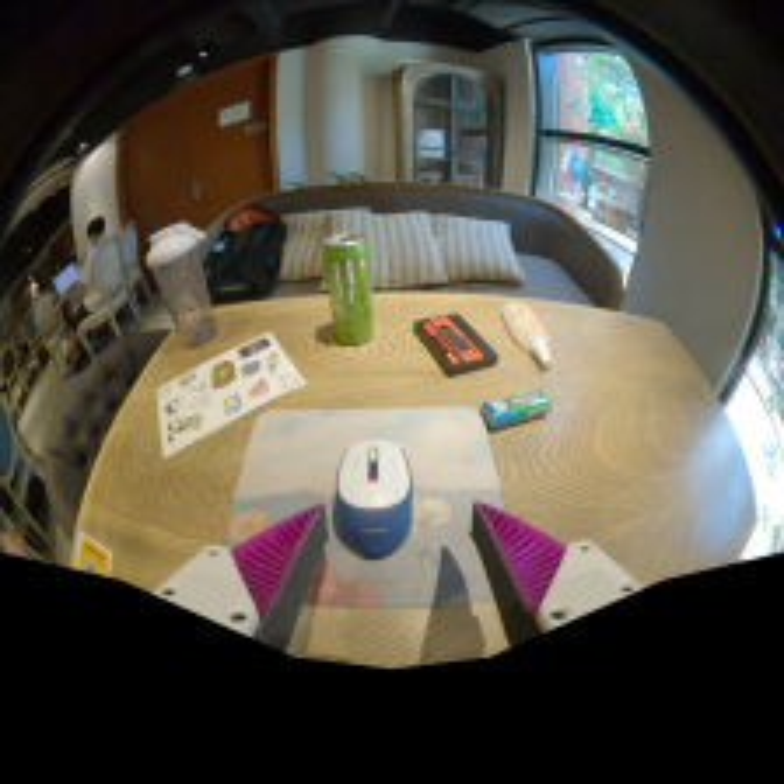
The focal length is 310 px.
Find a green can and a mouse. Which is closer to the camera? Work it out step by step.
Green can: at (348, 257), depth ≈ 34.6 cm
Mouse: at (372, 495), depth ≈ 23.3 cm
Comparison: 23.3 < 34.6
Closer to the camera: mouse
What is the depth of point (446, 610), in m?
0.196
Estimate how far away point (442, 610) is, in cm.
19.6
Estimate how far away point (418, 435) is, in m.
0.324
